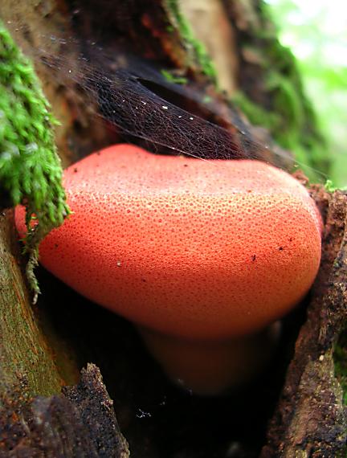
Query: If you measured the fungus cap with a tape, what would you get along its longest side?
Result: 0.088 metres
Query: What depth does the camera see the spider web at?
Result: 0.207 metres
